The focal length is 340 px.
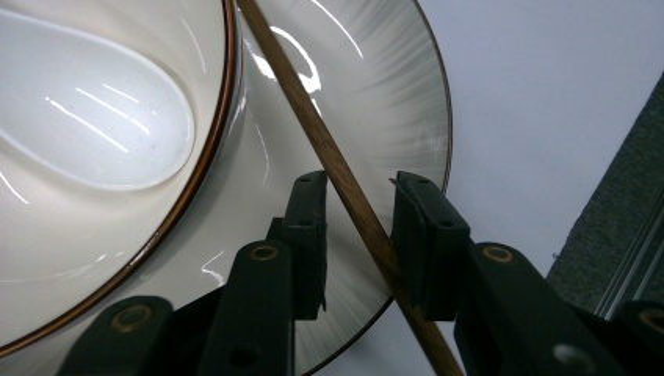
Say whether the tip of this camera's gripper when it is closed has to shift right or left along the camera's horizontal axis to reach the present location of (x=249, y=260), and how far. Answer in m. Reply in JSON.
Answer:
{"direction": "left", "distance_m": 0.026}

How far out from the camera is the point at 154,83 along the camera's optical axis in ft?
0.348

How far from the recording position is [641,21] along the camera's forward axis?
0.168 metres

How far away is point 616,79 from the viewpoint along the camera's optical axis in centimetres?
16.2

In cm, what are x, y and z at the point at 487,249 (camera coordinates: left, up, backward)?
(-3.4, -1.3, -7.3)

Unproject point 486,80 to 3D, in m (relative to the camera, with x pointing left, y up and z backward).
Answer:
(-0.071, 0.050, -0.155)

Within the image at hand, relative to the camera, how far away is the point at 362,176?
132mm

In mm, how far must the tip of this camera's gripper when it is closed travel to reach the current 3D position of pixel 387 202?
18

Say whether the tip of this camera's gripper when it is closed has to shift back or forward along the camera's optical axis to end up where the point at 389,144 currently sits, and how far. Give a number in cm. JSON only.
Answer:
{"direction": "forward", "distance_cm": 1.9}

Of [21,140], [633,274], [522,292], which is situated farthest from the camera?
[633,274]

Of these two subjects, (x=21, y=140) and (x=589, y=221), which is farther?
(x=589, y=221)

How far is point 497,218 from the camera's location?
0.147 metres

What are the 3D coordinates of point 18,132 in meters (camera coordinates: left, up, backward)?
(0.086, 0.016, -0.093)

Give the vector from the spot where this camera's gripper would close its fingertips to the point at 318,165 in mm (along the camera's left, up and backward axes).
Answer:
(14, 17, -17)

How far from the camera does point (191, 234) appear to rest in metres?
0.123

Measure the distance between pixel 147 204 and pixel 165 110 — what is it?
0.031 m

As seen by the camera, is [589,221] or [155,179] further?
[589,221]

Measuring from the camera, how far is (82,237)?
11.0 centimetres

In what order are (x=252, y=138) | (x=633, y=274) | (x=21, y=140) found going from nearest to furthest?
(x=21, y=140) < (x=252, y=138) < (x=633, y=274)

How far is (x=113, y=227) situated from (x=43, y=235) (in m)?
0.020

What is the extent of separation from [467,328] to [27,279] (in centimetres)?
12.7

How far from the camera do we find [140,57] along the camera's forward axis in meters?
0.104

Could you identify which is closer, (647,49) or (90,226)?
(90,226)

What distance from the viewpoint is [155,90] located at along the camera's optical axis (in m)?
0.106

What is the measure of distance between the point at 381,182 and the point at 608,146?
0.114 meters

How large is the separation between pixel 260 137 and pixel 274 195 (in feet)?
0.075

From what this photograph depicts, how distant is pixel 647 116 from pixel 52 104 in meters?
1.334
